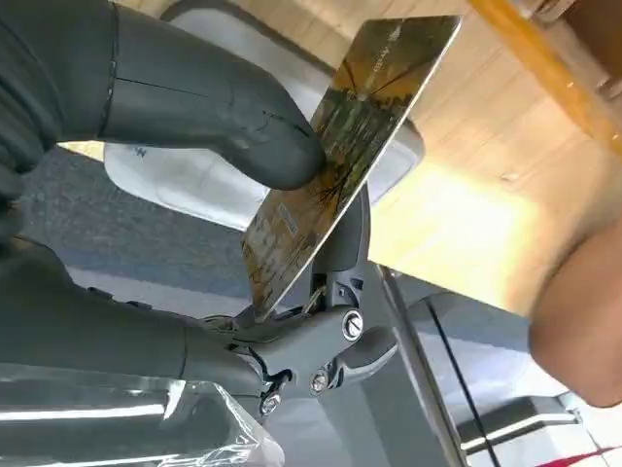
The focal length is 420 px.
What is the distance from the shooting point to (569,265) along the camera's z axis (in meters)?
0.388

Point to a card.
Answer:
[355, 146]

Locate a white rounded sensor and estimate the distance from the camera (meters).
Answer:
(188, 189), 0.179 meters

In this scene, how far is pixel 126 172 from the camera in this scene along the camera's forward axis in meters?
0.167

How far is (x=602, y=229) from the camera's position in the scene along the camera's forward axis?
0.357 m

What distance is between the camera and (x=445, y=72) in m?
0.201
